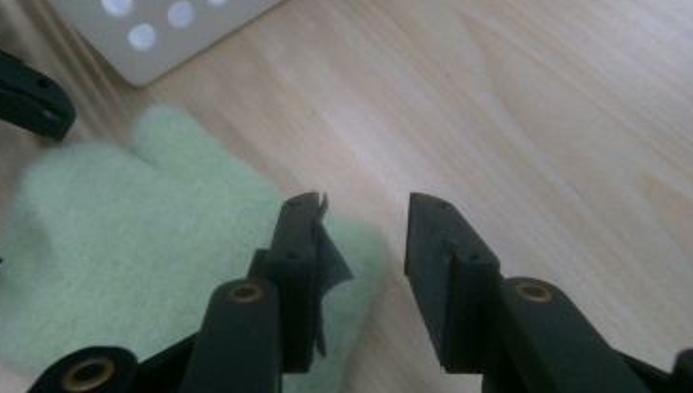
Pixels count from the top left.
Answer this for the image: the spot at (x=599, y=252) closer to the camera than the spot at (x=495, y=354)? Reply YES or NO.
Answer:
NO
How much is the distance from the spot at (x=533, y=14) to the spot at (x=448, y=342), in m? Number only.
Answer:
0.138
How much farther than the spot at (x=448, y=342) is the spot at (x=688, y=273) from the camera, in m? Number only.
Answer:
0.050
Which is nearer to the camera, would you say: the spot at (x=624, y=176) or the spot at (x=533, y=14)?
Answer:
spot at (x=624, y=176)
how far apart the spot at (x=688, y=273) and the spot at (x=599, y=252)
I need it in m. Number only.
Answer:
0.025
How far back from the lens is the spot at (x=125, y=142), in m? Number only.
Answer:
0.146
